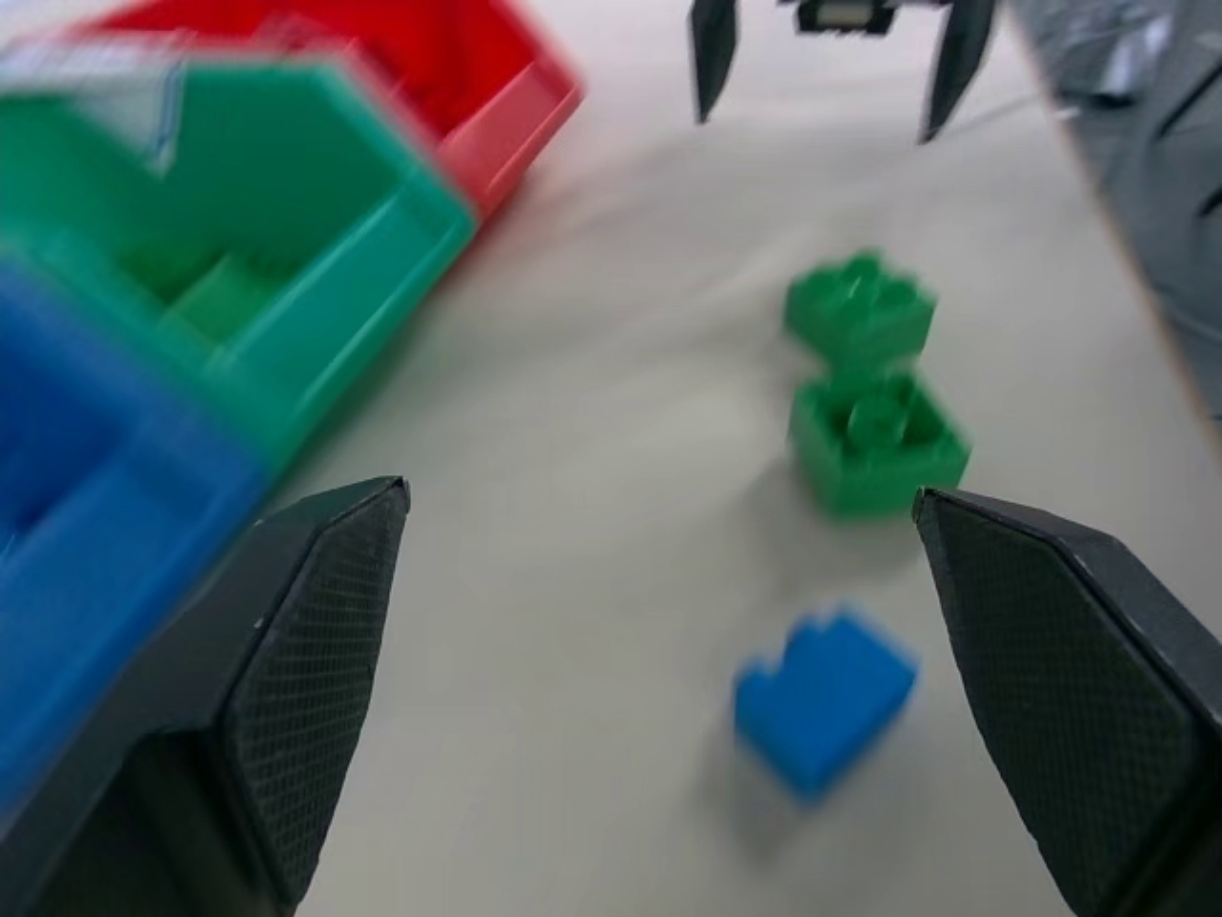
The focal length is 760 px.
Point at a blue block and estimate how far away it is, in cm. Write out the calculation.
Pixel: (825, 698)
Opposite edges: (759, 756), (880, 634)
Apparent size = sqrt((880 - 759)^2 + (756 - 634)^2) = 172 px
Physical size ≈ 3.4 cm
Depth = focal length * physical size / apparent size = 760 * 3.4 / 172 = 15.0 cm
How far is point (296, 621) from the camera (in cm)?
6.6
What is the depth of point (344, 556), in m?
0.078
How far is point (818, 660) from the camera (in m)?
0.148
